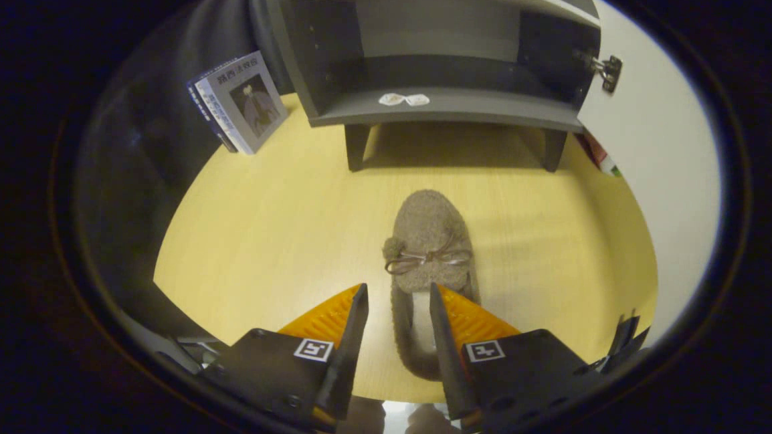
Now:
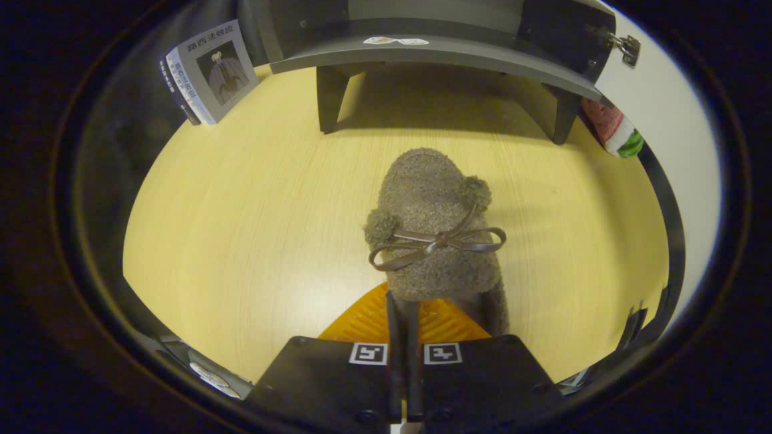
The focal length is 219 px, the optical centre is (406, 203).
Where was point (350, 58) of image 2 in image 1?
[369, 119]
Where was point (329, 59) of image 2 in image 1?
[353, 120]
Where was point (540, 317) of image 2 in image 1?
[525, 320]
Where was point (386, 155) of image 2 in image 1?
[401, 191]
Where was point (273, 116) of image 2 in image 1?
[306, 152]
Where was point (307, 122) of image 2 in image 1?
[337, 161]
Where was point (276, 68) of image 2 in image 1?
[313, 123]
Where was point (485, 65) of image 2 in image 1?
[474, 118]
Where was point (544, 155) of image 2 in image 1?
[537, 183]
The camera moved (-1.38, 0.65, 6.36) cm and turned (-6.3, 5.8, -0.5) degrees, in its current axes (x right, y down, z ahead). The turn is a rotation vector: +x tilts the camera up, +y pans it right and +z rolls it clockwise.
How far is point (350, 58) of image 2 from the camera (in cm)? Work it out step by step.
In image 1: (369, 119)
Lens distortion: too large to triangulate
Depth ≈ 13.3 cm
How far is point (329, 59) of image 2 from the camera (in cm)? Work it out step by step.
In image 1: (353, 120)
Lens distortion: too large to triangulate
Depth ≈ 13.1 cm
